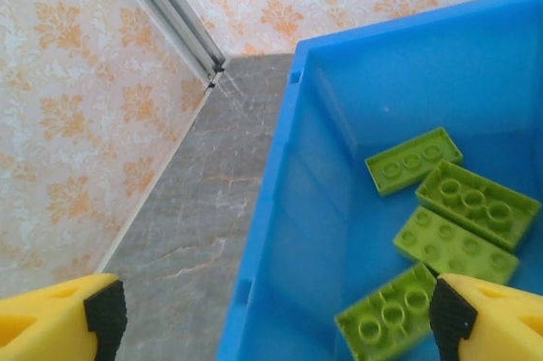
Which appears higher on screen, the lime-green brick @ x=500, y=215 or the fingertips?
The lime-green brick @ x=500, y=215 is higher in the shot.
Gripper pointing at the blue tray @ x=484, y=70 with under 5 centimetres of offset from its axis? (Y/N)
N.
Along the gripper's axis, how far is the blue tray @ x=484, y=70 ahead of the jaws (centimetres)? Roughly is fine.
Estimated 16 centimetres.
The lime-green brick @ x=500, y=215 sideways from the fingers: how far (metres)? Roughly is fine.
Estimate: 0.14 metres right.
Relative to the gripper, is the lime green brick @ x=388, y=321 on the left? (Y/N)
N.
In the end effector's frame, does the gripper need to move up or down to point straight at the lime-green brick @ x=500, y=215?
The gripper should go down.
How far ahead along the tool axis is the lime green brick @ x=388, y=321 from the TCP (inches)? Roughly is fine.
I'd say 3 inches.
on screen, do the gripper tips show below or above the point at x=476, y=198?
In the shot, the gripper tips are below the point at x=476, y=198.
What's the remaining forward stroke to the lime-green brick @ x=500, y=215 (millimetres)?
118 millimetres along the approach axis.
